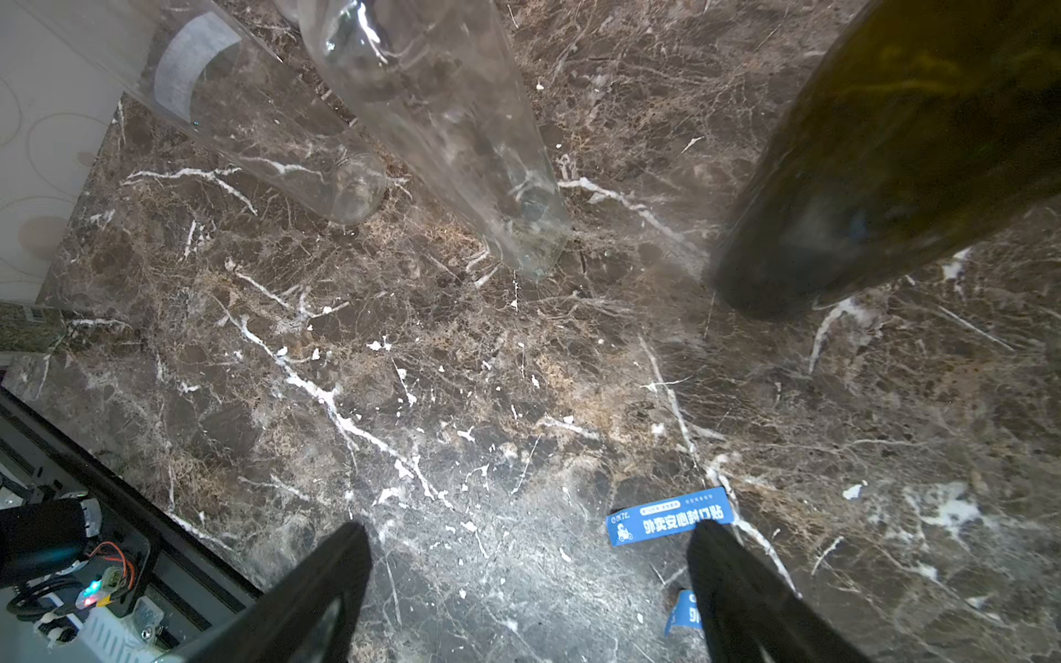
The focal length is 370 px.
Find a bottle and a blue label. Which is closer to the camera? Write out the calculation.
Bottle: at (912, 153), depth ≈ 9.7 cm
Blue label: at (672, 516), depth ≈ 24.4 cm
Compare the depths: 9.7 < 24.4
Answer: bottle
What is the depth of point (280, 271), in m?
0.364
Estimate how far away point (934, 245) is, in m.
0.117
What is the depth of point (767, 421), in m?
0.237
